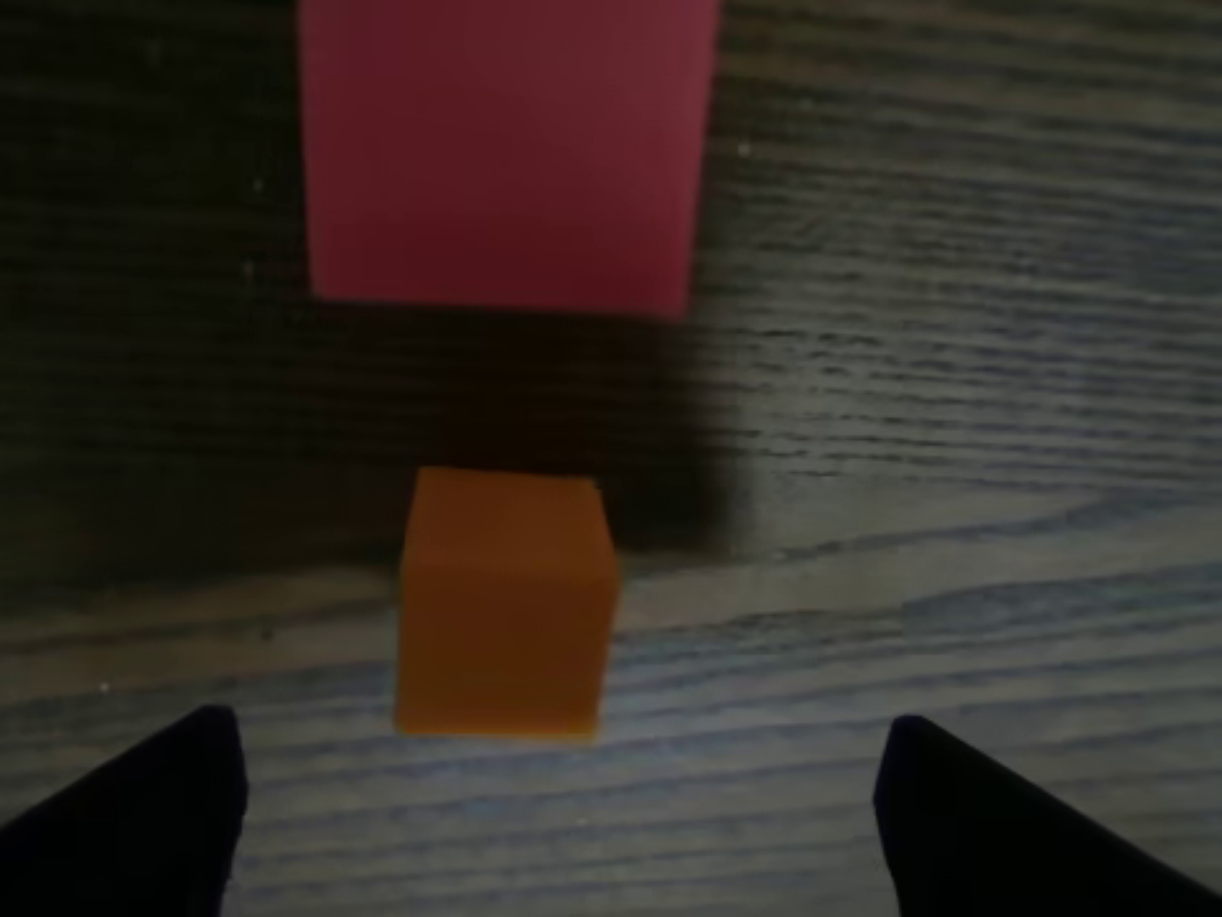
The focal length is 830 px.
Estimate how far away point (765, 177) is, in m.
0.105
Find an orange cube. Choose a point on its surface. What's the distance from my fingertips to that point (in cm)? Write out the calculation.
Where the fingertips would meet: pixel (551, 766), depth ~ 9.6 cm
Orange cube: pixel (507, 546), depth ~ 9.9 cm
Forward = object depth - fingertip depth = 9.9 - 9.6 = 0.3 cm
Right of the fingertips ~ -0.5 cm
Down from the fingertips ~ -2.5 cm
Total distance = sqrt(forward**2 + right**2 + down**2) = sqrt(0.3**2 + (-0.5)**2 + (-2.5)**2) = 2.6 cm
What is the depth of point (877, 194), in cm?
10.6
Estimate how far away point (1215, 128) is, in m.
0.106
